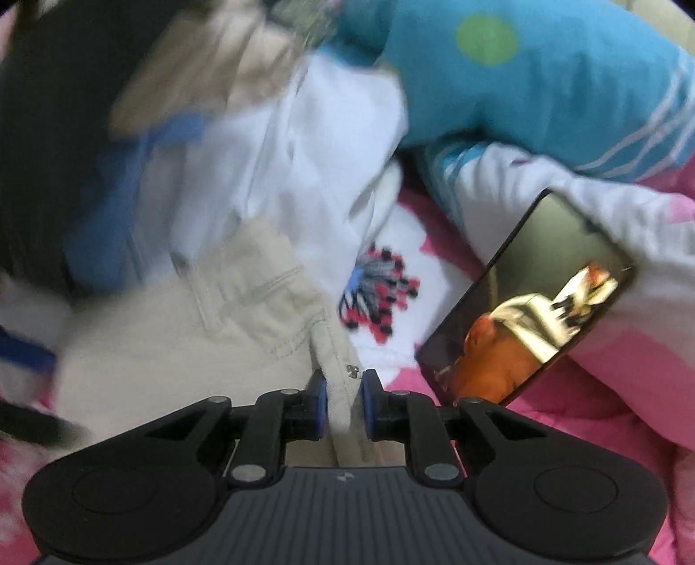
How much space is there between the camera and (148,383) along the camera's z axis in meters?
0.141

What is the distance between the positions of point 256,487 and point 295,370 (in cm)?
10.7

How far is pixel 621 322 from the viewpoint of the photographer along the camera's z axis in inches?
5.61

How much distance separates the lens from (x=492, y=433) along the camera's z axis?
2.52 inches

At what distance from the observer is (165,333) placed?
0.513 feet

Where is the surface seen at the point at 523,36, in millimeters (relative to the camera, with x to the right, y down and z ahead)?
(145, -206, 185)

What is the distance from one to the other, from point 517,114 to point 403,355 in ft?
0.731

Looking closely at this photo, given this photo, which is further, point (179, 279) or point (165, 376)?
point (179, 279)

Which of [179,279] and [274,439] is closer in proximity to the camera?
[274,439]

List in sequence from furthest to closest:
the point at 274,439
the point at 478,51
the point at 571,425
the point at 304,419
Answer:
the point at 478,51 > the point at 571,425 > the point at 304,419 > the point at 274,439

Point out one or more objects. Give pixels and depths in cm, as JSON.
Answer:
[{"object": "beige trousers", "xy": [180, 349], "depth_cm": 15.4}]

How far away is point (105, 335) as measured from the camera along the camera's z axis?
0.146m

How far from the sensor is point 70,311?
0.534 feet

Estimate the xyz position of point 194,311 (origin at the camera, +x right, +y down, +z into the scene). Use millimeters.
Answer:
(-85, 16, 168)

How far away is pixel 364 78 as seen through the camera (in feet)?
0.823

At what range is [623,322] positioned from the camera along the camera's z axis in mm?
141

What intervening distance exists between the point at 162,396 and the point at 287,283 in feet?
0.299

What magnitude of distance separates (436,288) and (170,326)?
182mm
